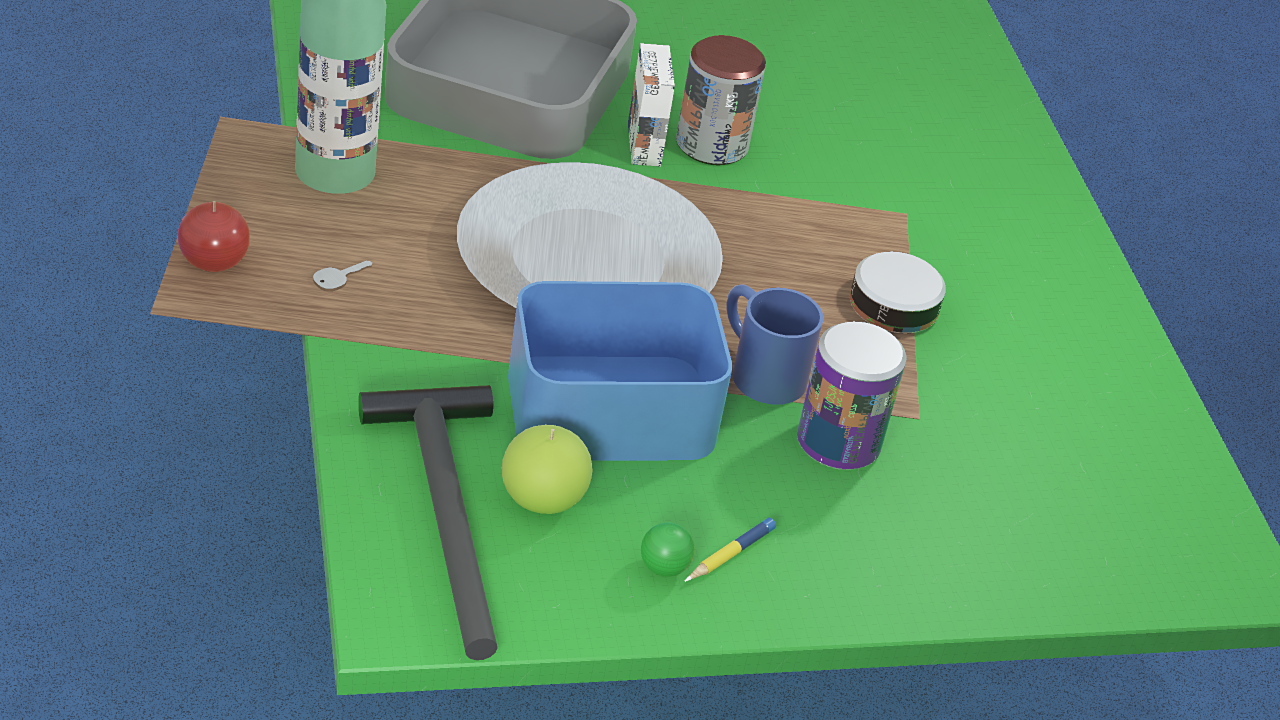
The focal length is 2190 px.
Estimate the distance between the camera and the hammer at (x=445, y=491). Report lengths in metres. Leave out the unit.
1.7
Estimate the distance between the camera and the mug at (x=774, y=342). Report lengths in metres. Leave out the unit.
1.9
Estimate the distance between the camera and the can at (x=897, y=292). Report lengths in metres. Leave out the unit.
2.0
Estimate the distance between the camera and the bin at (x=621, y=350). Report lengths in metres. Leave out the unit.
1.9
